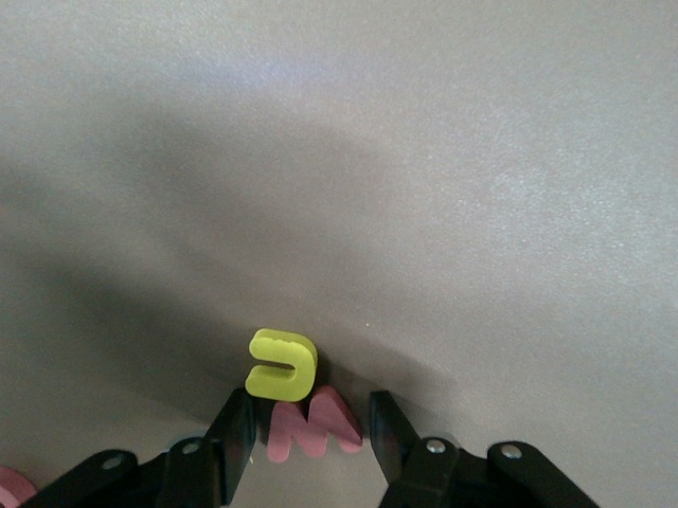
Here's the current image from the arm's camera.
So how far away from us is pixel 392,459 in this picture?
(A) 17.6 cm
(B) 11.6 cm
(B)
Q: distance between pixel 221,103 and pixel 574,227?
(A) 6.6 cm
(B) 12.3 cm
(B)
Please report the distance between the lens and pixel 84,466.
(A) 4.8 cm
(B) 49.7 cm
(C) 22.8 cm
(D) 10.5 cm
(D)
